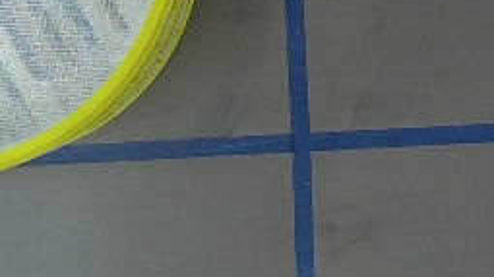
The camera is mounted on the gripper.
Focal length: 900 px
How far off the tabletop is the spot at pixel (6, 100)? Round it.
3 in
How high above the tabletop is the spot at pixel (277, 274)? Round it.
0 in
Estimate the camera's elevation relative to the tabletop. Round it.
19 in
